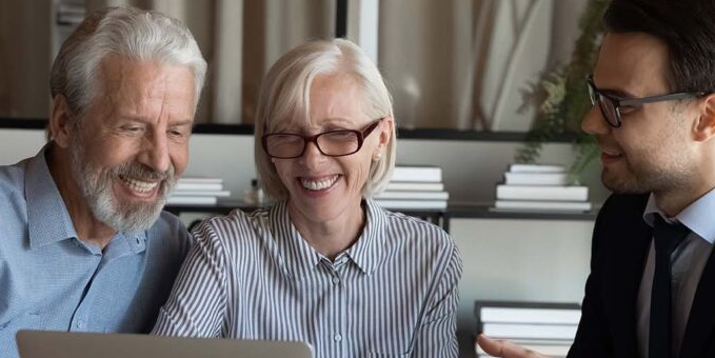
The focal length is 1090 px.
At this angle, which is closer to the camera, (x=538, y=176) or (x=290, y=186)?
(x=290, y=186)

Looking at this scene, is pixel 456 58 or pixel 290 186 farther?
pixel 456 58

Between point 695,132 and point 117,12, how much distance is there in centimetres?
108

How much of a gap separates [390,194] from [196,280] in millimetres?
1716

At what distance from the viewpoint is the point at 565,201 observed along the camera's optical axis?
3.76 metres

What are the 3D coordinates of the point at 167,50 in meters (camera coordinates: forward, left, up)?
(2.02, 0.35, 0.24)

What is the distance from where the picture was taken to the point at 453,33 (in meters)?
4.03

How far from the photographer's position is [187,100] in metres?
2.05

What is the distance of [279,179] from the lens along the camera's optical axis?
2087 millimetres

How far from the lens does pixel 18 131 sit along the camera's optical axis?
395cm

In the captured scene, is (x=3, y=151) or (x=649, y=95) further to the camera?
(x=3, y=151)

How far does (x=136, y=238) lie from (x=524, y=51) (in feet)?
7.41

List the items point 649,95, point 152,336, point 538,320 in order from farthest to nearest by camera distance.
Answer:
point 538,320, point 649,95, point 152,336

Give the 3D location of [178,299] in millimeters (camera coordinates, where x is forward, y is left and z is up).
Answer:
(1931, 319, -215)

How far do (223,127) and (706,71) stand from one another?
232cm

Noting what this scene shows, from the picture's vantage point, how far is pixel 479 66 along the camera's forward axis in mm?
4044

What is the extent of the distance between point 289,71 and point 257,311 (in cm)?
45

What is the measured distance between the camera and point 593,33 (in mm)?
3958

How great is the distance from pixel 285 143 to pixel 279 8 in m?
2.06

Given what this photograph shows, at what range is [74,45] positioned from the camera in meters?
2.02

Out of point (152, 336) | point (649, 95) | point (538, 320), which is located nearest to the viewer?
point (152, 336)

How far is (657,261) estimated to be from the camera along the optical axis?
6.35 ft

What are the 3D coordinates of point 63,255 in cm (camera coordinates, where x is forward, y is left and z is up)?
(202, 55, -14)
